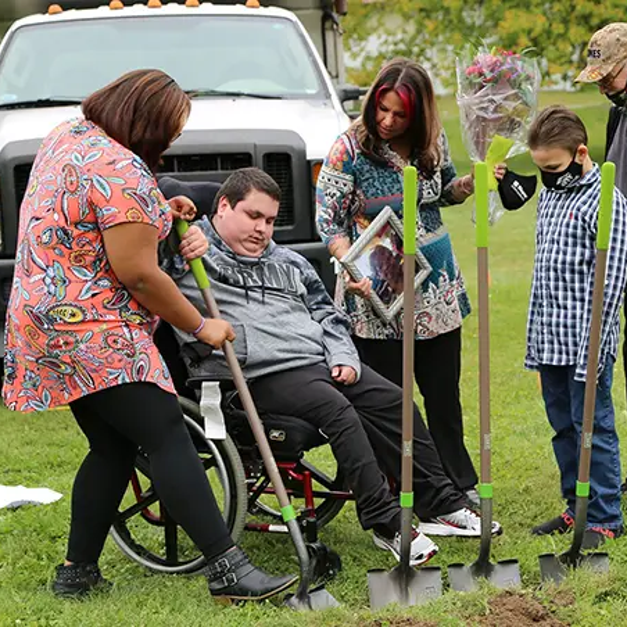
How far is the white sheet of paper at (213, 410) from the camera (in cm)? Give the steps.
Edge pixels: (207, 381), (216, 440)
Physical span ≈ 20.9 cm
Apparent span = √((216 - 207)² + (440 - 381)²) = 60 px
Focal length ≈ 1330 px
Depth = focal length × physical span / apparent span = 1330 × 20.9 / 60 = 463.3 cm
